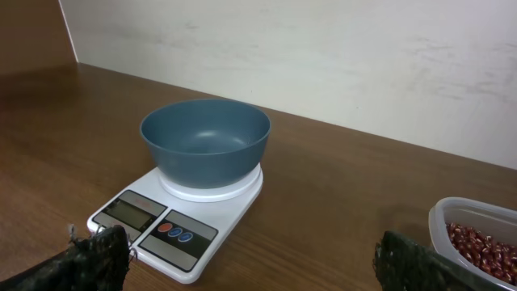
Operator: Which way should the scale at pixel (178, 219) slide to reach the nearer side edge of the photo, left or right?
Robot: left
Operator: If you push the scale at pixel (178, 219) toward the centre of the photo, on which side of it are you, right or left?
Robot: left
